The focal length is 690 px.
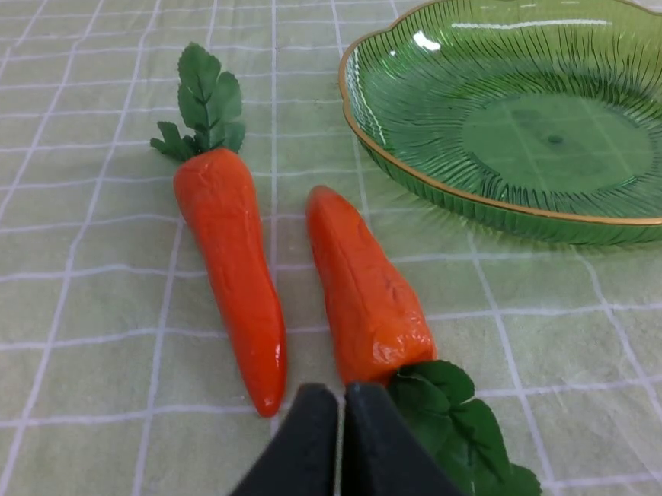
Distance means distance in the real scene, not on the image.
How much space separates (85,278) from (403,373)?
16.5 centimetres

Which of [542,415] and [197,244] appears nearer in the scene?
[542,415]

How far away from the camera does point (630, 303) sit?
0.301 metres

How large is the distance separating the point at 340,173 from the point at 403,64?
0.090 metres

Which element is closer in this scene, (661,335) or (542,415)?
(542,415)

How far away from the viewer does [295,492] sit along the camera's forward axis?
0.080 m

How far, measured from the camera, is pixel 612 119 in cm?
41.4

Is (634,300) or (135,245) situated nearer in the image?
(634,300)

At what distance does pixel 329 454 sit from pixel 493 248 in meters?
0.255

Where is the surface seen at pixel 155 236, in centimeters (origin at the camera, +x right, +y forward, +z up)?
(-8.8, 34.4, 0.6)

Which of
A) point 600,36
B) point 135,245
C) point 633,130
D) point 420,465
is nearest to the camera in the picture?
point 420,465

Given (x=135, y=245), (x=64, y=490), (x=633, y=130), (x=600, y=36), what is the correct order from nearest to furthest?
(x=64, y=490) → (x=135, y=245) → (x=633, y=130) → (x=600, y=36)

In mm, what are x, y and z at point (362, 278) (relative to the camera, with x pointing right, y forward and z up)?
(13, 271, -12)

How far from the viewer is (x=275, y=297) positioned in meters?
0.285

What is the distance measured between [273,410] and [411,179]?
13.4 cm

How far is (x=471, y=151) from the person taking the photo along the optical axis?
0.392m

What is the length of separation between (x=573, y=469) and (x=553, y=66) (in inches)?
11.40

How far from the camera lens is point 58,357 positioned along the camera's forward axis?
28.5cm

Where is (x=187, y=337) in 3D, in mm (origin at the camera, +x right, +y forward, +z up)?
(-61, 292, -38)

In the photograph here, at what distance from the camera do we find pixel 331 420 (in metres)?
0.100

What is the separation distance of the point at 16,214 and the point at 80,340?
106mm

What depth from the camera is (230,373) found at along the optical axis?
0.277 m

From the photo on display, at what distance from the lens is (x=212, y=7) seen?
0.561m
